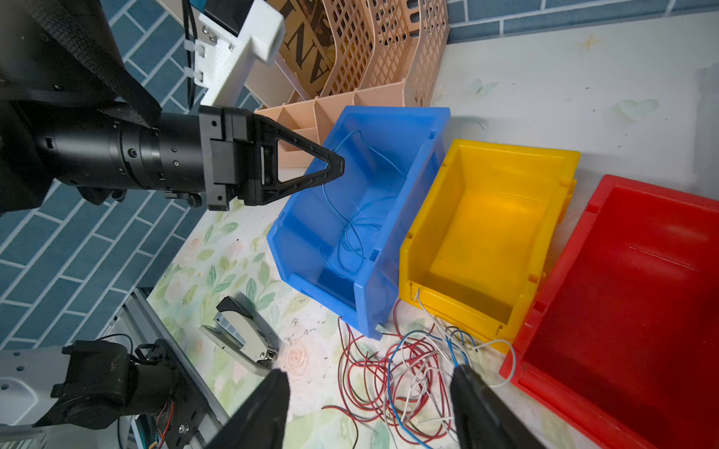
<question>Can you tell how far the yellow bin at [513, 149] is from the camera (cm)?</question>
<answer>26</answer>
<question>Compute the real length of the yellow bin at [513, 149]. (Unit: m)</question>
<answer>0.18</answer>
